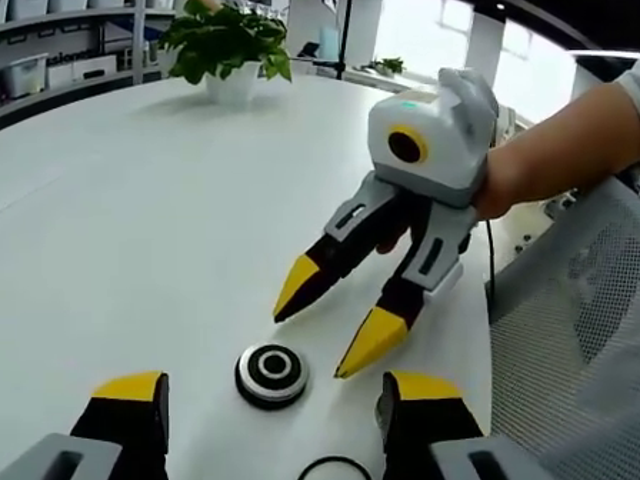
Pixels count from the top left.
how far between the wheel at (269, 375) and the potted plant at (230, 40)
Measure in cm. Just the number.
73.1
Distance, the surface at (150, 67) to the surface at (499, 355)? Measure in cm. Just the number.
281.0
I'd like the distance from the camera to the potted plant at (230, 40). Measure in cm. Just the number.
59.3
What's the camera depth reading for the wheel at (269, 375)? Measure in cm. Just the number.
15.7
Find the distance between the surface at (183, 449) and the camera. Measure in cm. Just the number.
12.4
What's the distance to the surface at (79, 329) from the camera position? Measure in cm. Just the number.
16.0
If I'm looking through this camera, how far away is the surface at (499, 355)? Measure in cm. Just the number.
24.3
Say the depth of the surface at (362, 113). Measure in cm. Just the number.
88.2
